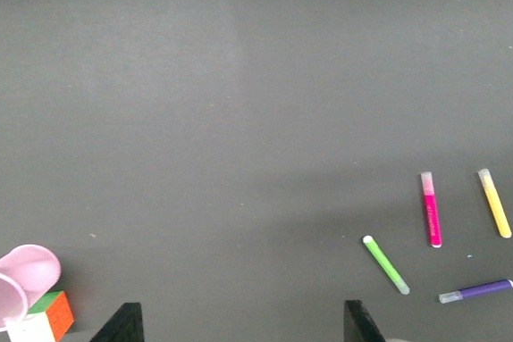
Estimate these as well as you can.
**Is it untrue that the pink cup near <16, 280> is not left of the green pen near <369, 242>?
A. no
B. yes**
B

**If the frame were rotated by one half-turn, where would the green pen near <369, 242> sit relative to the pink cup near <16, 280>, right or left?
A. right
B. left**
B

